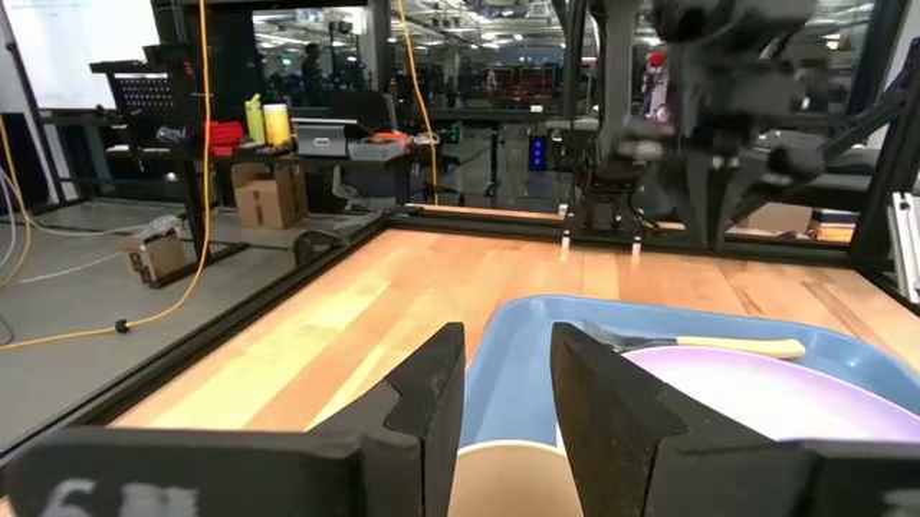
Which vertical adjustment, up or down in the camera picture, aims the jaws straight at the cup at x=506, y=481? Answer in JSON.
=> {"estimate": "down"}
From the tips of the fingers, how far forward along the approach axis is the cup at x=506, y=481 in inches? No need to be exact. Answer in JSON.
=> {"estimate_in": 2}
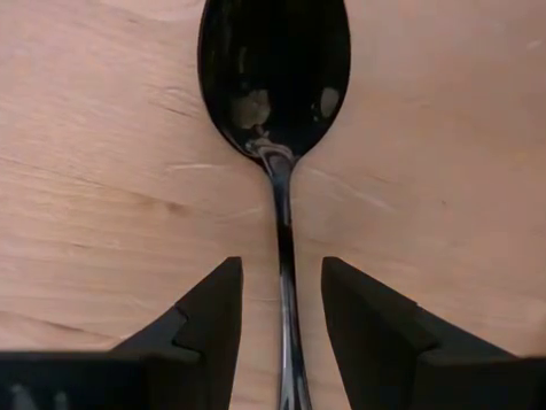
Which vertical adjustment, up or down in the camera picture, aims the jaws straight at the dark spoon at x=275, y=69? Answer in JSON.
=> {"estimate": "up"}
